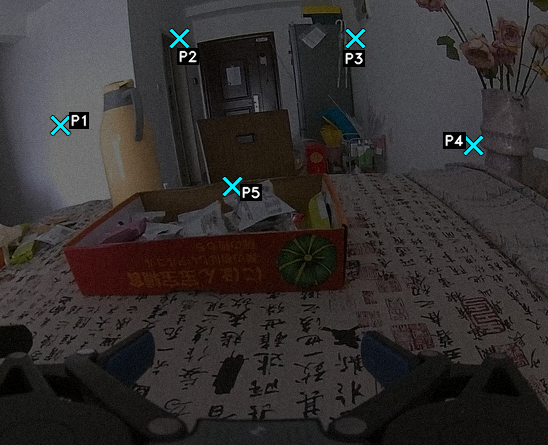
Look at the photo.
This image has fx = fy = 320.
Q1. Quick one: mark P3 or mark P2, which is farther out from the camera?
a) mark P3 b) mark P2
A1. b

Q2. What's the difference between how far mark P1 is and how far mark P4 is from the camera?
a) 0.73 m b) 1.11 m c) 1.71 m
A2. c

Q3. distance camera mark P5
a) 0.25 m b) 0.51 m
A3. b

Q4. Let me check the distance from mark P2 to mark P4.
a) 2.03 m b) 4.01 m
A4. b

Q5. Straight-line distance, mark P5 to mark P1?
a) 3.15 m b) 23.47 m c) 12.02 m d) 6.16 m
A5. a

